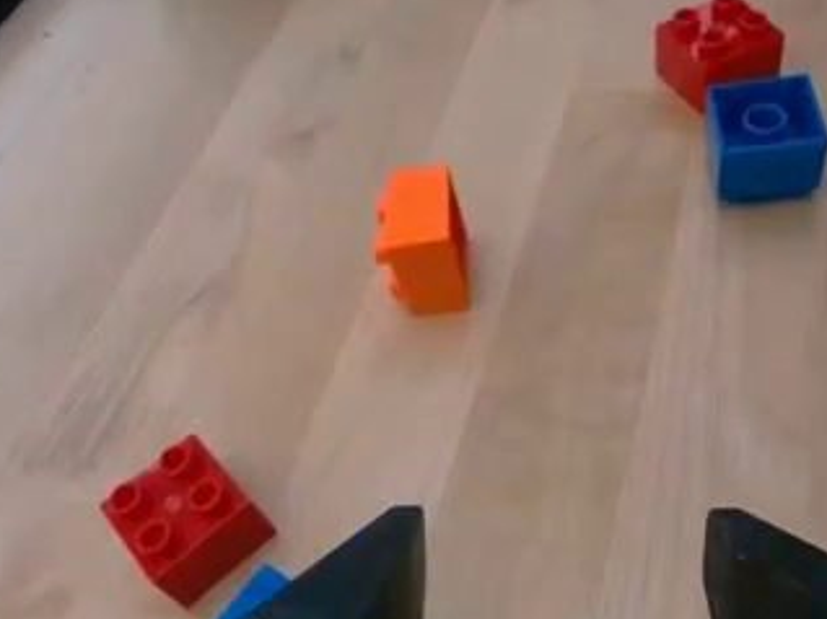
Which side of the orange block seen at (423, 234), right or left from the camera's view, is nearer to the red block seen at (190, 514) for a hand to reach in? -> left
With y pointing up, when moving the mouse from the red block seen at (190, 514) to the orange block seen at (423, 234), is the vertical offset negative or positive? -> positive
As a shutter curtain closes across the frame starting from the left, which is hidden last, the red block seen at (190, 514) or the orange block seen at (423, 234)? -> the orange block
